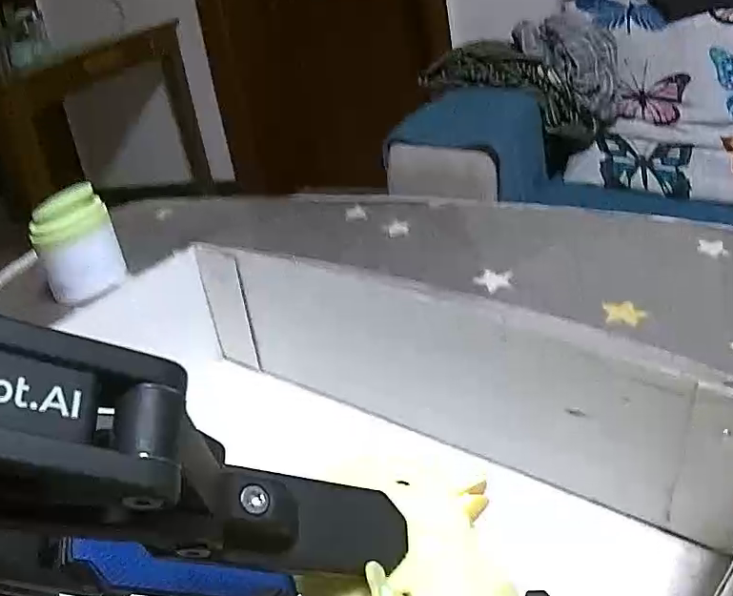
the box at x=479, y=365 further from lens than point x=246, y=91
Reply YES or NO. NO
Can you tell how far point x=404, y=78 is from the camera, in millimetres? I'd say 2196 millimetres.
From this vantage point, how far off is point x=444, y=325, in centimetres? About 26.4 centimetres from the camera.
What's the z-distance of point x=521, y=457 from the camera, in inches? It's roughly 10.3 inches from the lens.
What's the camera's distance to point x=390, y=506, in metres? Its depth is about 0.122 metres.
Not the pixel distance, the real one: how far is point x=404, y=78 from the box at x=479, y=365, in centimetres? Around 207.2 centimetres.
